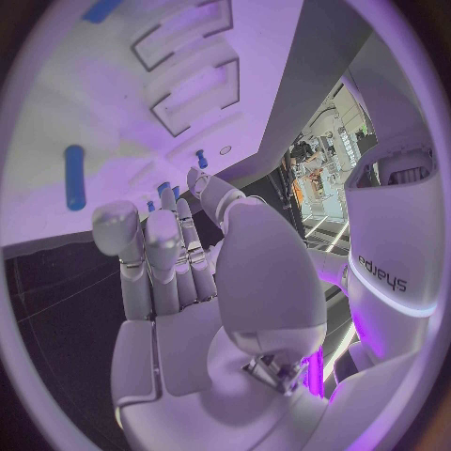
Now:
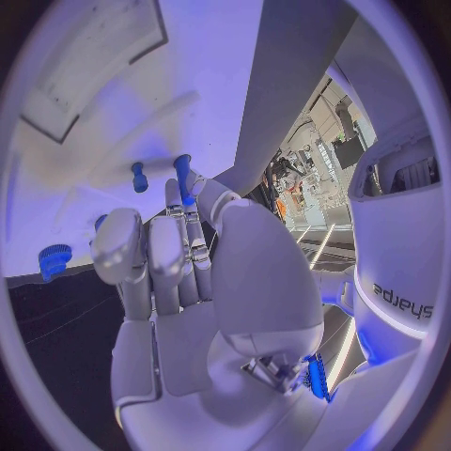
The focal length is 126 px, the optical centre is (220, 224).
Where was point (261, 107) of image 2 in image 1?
[281, 115]
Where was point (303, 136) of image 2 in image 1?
[325, 122]
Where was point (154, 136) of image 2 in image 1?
[214, 134]
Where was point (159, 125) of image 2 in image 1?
[218, 129]
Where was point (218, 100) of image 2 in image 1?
[253, 114]
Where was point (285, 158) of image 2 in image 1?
[306, 142]
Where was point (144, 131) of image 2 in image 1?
[209, 131]
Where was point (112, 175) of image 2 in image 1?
[181, 155]
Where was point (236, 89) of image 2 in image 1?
[265, 108]
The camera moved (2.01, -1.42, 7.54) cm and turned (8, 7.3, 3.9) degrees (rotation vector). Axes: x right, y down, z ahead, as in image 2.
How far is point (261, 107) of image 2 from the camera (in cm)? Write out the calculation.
In image 1: (281, 115)
Lens distortion: too large to triangulate
Depth by eye ≈ 12.6 cm
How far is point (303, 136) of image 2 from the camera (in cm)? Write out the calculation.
In image 1: (325, 122)
Lens distortion: too large to triangulate
Depth by eye ≈ 199.4 cm
